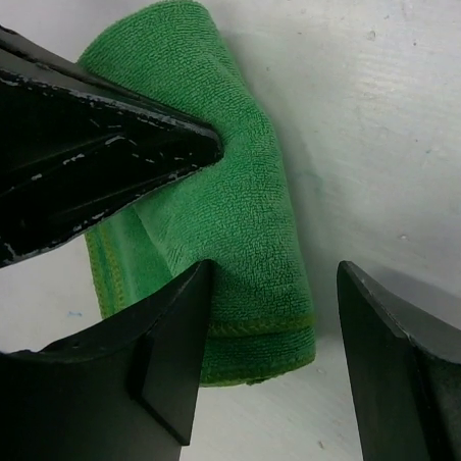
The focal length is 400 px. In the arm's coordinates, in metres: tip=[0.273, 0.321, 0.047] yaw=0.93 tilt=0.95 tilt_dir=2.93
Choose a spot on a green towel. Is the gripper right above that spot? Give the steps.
Green towel: at (226, 215)
Where the gripper would land: (273, 270)
Error right in the picture ≈ -0.014 m
Error up in the picture ≈ 0.021 m
Picture right, in the arm's axes = (cos(yaw), sin(yaw)) = (cos(0.93), sin(0.93)) = (0.598, 0.802)
Picture up, in the arm's axes = (-sin(yaw), cos(yaw)) = (-0.802, 0.598)
Move = error right × picture right + error up × picture up = -0.014 × (0.598, 0.802) + 0.021 × (-0.802, 0.598) = (-0.025, 0.001) m
New position = tip + move = (0.273, 0.321) + (-0.025, 0.001) = (0.248, 0.322) m
Distance to move = √((-0.025)² + 0.001²) = 0.025 m
Lined up (within 0.02 m)? 0.025 ≥ 0.02, so no
